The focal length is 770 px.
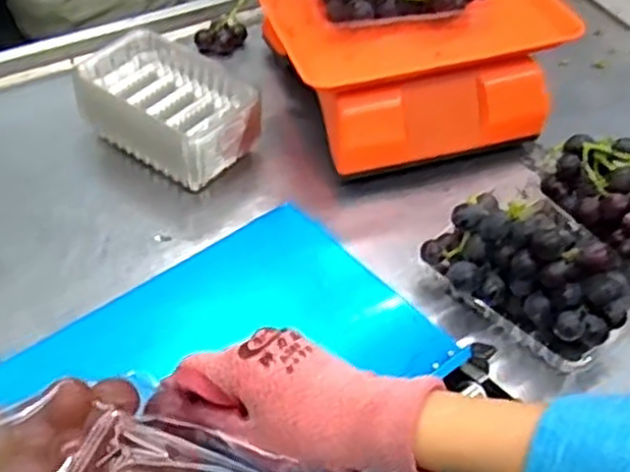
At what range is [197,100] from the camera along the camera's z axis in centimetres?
85.7

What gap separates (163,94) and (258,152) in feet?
0.413

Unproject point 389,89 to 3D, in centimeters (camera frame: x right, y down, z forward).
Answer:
(7.4, -15.2, 81.1)

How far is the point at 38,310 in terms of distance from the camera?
704 millimetres

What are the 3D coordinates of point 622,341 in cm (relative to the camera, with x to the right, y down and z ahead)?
(27.8, 9.7, 72.7)

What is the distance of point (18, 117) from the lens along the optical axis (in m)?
0.875

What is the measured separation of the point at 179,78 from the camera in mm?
870

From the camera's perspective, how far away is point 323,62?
80.0 cm

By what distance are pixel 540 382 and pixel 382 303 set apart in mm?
256

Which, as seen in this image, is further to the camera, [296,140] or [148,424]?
[296,140]

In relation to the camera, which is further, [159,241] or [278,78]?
[278,78]

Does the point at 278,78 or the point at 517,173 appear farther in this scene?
the point at 278,78

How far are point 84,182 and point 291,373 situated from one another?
0.523 metres

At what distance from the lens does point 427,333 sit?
19.18 inches

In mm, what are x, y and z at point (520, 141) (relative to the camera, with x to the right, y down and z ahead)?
(231, -107, 906)

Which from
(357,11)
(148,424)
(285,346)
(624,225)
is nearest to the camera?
(148,424)

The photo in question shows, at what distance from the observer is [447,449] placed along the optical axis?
1.130 feet

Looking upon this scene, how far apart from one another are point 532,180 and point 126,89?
17.82 inches

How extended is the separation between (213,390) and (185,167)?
1.430 feet

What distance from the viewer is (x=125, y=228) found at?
0.782 meters

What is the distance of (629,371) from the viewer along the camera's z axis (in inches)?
27.69

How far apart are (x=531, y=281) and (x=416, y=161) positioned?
0.713 feet

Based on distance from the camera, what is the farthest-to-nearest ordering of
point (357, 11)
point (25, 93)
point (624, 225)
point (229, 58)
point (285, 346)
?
point (229, 58)
point (25, 93)
point (357, 11)
point (624, 225)
point (285, 346)
